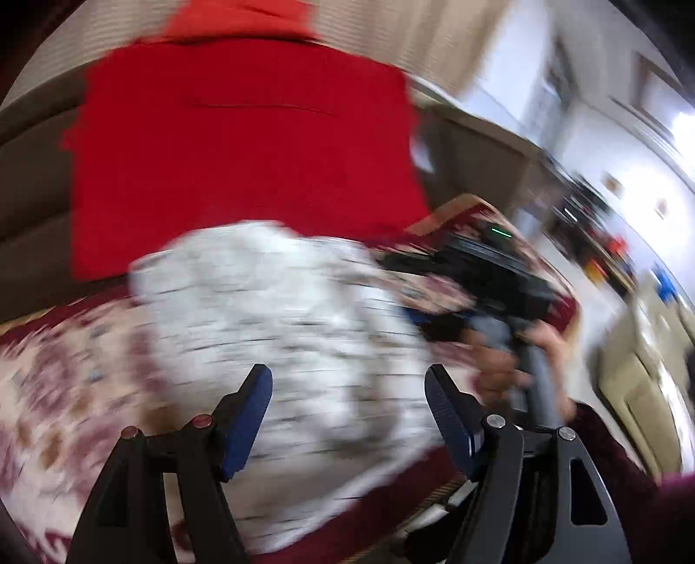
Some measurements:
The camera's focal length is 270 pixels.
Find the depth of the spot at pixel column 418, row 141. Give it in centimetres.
The spot at pixel column 418, row 141 sits 84.1 centimetres from the camera.
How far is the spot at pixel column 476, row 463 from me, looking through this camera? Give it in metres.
The estimated depth of the spot at pixel column 476, row 463 from the camera is 0.067 metres.
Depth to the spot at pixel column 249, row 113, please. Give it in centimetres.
The spot at pixel column 249, row 113 sits 44.1 centimetres from the camera.
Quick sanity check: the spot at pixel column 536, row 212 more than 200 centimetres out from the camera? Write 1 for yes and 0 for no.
0
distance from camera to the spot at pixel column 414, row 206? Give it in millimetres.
The estimated depth of the spot at pixel column 414, row 206 from the camera is 755 millimetres.
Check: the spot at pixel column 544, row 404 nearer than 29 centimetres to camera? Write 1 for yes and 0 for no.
1
